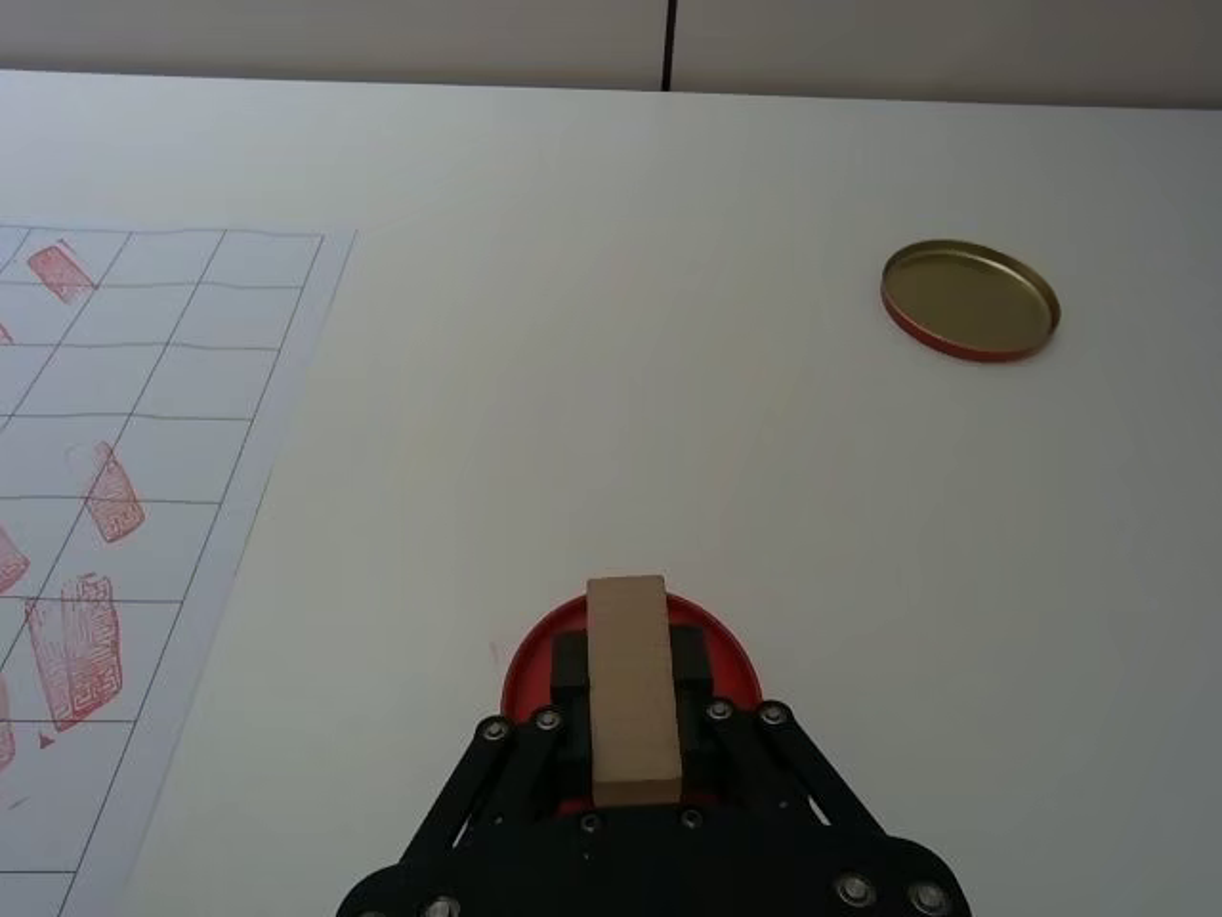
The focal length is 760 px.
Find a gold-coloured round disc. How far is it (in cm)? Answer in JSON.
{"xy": [969, 297], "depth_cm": 29.2}
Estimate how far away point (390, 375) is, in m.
0.261
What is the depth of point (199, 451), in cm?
23.8
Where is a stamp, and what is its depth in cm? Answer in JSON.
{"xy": [636, 698], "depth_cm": 15.3}
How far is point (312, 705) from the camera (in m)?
0.191
